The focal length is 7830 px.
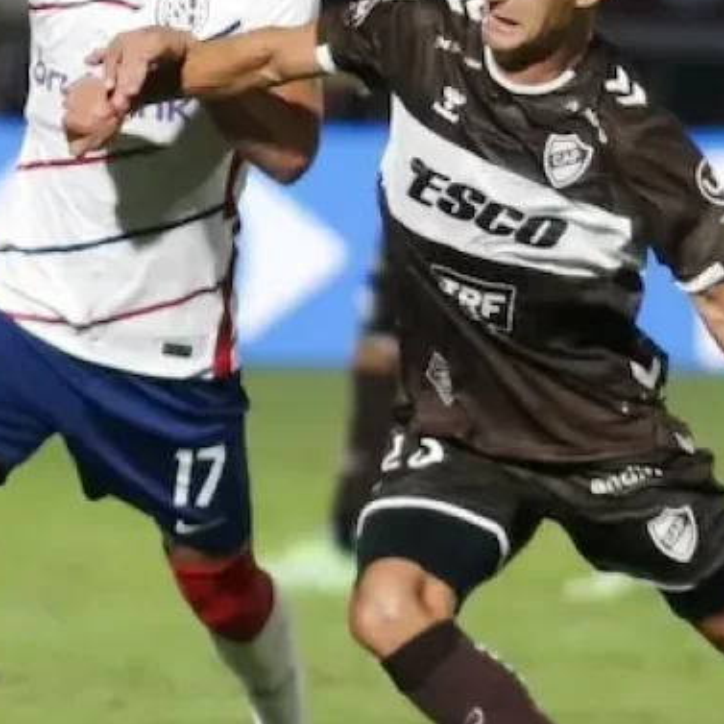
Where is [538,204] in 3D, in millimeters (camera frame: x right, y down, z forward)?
(294, -262, 13027)

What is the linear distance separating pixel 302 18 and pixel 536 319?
917mm

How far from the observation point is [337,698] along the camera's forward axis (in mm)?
18293

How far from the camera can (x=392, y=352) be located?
2088 cm

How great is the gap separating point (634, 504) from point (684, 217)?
0.60 metres

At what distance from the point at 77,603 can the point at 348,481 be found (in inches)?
40.3

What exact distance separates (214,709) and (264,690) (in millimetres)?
3595

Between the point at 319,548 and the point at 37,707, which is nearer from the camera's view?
the point at 37,707

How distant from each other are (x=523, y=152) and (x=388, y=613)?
0.80 m

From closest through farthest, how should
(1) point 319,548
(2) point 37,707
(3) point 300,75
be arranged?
(3) point 300,75, (2) point 37,707, (1) point 319,548

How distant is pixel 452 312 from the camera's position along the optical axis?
13308 millimetres

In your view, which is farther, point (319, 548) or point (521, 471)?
point (319, 548)

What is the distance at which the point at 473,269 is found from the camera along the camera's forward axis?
13.2m

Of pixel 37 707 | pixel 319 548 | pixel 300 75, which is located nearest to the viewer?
pixel 300 75

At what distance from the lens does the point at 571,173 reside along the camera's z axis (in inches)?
512

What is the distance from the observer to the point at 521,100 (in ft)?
42.8

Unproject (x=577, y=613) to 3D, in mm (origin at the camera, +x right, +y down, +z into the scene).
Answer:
(578, 676, 21067)

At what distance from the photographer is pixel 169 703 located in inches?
707

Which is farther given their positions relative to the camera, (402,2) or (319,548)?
(319,548)

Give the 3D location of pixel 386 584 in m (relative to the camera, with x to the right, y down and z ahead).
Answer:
(0.04, 0.37, 13.02)

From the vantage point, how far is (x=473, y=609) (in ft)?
69.0

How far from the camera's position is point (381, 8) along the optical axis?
13293 mm

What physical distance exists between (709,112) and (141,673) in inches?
646
